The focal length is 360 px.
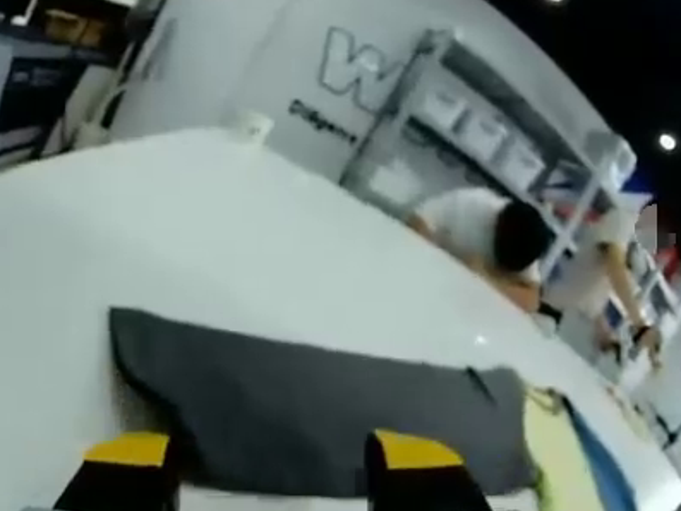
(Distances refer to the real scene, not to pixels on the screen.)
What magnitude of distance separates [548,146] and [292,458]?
3155 millimetres

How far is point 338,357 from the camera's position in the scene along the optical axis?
0.248 m

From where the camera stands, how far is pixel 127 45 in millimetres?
1760

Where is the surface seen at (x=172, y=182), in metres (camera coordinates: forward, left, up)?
(0.363, 0.180, 0.082)

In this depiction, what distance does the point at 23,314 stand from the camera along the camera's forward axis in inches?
4.59

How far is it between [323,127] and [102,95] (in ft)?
5.179

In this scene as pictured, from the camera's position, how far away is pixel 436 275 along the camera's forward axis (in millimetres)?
717

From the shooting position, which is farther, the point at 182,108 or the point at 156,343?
the point at 182,108

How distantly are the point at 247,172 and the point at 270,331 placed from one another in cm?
42.3

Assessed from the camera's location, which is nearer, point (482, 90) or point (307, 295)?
point (307, 295)

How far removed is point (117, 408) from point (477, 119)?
241.4 cm

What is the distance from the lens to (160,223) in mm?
268

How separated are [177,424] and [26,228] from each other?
15.7 cm

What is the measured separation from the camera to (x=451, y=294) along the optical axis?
665mm

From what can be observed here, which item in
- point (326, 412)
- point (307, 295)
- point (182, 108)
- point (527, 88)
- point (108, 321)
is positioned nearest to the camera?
point (108, 321)

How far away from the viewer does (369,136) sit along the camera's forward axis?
2.603 meters

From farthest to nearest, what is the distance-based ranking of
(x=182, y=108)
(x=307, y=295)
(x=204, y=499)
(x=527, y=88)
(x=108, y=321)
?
1. (x=527, y=88)
2. (x=182, y=108)
3. (x=307, y=295)
4. (x=108, y=321)
5. (x=204, y=499)

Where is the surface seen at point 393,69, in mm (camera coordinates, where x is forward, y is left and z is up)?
(2485, -454, 1387)

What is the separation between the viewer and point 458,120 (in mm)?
2184

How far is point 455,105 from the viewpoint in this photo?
2.078 m

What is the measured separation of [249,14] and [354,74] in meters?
0.867

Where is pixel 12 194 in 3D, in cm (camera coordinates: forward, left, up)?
(17.8, 22.7, 4.9)

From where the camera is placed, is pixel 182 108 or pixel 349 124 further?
pixel 349 124
